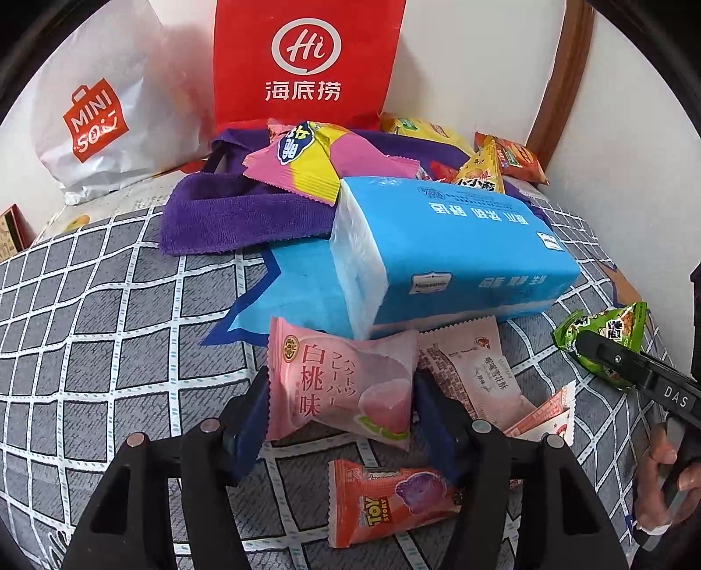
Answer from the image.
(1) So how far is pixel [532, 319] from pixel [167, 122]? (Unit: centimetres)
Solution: My estimate is 42.8 centimetres.
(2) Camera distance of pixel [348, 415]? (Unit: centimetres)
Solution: Approximately 9.9 centimetres.
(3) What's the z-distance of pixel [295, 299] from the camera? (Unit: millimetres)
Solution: I'd say 153 millimetres.
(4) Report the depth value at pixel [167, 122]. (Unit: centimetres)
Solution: Looks like 21.5 centimetres.
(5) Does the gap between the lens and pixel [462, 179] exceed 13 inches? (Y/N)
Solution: N
